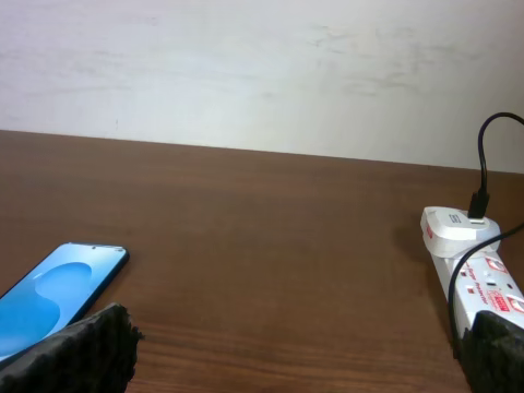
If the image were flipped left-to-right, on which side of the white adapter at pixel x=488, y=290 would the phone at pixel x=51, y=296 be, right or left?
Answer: right
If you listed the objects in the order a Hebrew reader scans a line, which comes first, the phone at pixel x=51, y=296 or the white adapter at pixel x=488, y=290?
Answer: the white adapter
